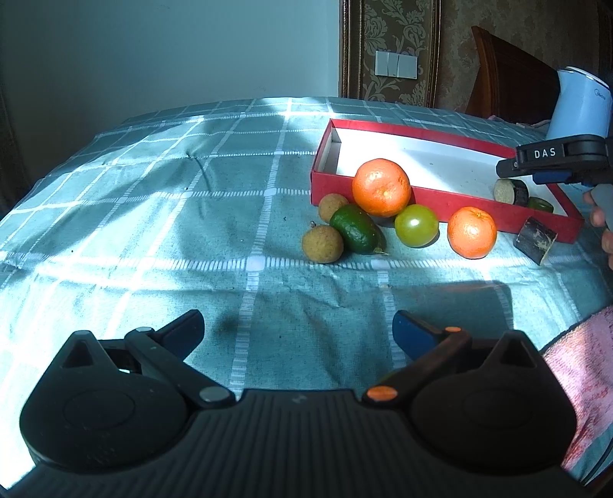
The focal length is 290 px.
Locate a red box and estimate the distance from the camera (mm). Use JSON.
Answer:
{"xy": [428, 199], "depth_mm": 227}

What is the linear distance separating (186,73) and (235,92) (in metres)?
0.17

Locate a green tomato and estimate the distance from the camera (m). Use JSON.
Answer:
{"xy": [416, 224], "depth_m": 0.202}

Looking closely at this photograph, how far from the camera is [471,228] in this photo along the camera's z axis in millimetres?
189

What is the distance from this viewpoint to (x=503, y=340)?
2.96 inches

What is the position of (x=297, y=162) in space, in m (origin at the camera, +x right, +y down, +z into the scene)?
(-0.002, -0.098, 0.342)

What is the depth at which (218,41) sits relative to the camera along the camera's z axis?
2.298 feet

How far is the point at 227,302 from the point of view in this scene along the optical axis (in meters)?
0.17

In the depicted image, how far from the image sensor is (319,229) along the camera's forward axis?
0.19 metres

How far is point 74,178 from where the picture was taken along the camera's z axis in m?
0.35

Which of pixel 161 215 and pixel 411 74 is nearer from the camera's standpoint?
pixel 161 215

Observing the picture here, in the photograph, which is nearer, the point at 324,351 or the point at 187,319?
the point at 187,319

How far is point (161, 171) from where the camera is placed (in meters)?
0.34

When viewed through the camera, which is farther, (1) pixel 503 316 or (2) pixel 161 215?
(2) pixel 161 215

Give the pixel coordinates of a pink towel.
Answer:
(578, 367)

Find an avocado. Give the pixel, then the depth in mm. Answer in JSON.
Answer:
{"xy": [356, 228], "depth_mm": 199}

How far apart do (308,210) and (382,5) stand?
886 mm

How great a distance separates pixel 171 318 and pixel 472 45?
4.559 feet

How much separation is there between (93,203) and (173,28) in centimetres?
71.8

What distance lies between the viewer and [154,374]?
0.231 ft

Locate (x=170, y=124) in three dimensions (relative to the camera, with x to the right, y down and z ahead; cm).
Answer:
(-27.1, -24.9, 52.3)
